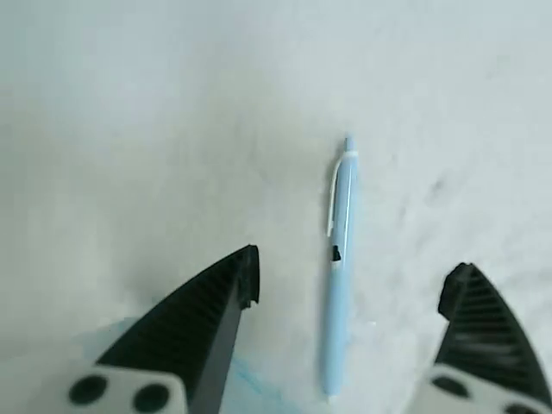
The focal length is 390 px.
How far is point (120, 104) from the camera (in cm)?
31.3
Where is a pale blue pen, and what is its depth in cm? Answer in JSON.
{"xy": [338, 285], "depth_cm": 24.0}
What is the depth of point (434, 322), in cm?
22.3
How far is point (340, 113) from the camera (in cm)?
26.2
